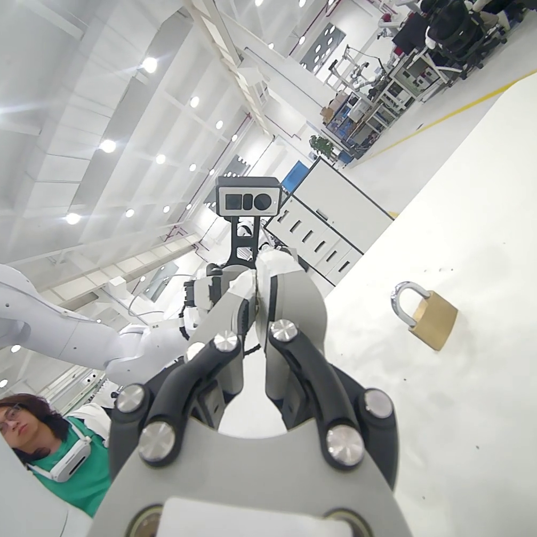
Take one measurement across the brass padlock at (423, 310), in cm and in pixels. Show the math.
Actual size: about 4.3 cm
Edge pixels: (409, 330), (436, 293)
Apparent size = sqrt((436 - 409)^2 + (330 - 293)^2) = 46 px
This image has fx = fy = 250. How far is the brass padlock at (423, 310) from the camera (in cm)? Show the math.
Depth = focal length * actual size / apparent size = 250 * 4.3 / 46 = 23.4 cm
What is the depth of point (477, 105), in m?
2.366
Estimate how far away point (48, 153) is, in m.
3.090
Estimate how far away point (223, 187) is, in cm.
24.1
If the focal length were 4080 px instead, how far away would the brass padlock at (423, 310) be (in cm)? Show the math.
Depth = focal length * actual size / apparent size = 4080 * 4.3 / 46 = 381.4 cm
